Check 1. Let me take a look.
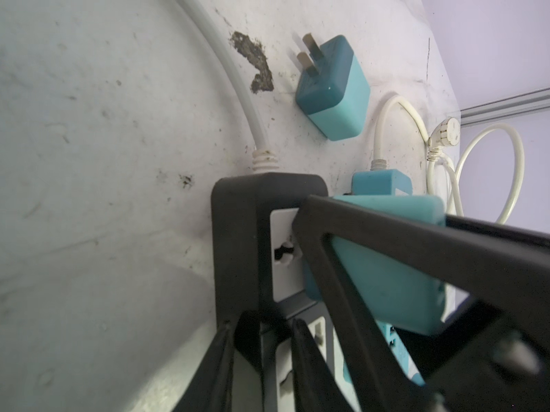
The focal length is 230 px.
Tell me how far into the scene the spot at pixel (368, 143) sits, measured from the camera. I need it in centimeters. It's roughly 22.1 centimetres from the lens.
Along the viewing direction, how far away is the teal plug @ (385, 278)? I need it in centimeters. The camera is 7.5 centimetres from the teal plug @ (385, 278).
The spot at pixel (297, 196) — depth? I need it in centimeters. The spot at pixel (297, 196) sits about 10.0 centimetres away.
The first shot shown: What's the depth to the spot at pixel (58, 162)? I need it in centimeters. Roughly 6.9 centimetres from the viewpoint.
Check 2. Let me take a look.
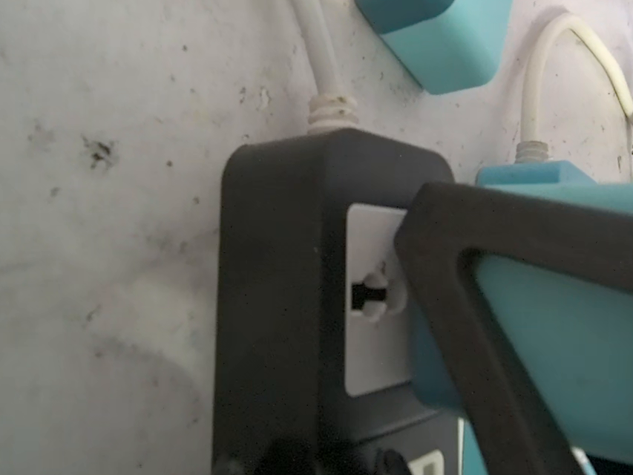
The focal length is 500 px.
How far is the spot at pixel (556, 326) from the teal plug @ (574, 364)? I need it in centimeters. Just about 0.6 centimetres.
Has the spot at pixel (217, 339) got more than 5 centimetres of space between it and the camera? yes
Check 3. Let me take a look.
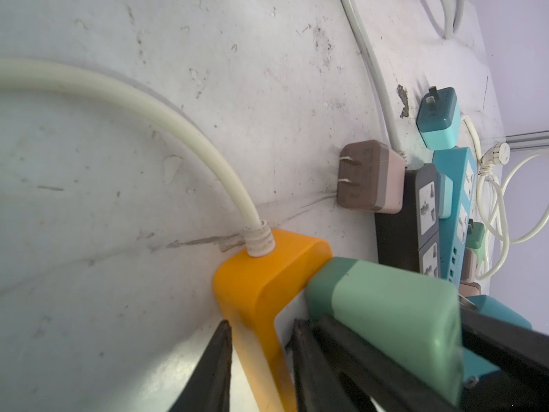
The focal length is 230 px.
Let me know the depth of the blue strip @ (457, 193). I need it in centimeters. 25.3 centimetres or so.
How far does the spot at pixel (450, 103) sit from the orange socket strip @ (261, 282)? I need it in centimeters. Approximately 25.7 centimetres.
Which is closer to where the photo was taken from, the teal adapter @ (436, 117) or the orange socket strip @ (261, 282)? That would be the orange socket strip.
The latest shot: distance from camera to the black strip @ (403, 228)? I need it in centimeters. The black strip @ (403, 228) sits about 18.3 centimetres away.
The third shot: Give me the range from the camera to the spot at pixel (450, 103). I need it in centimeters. Its depth is about 23.2 centimetres.
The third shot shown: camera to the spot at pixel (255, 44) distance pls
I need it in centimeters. 11.3 centimetres, roughly.
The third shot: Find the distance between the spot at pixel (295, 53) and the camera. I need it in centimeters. 13.2 centimetres.
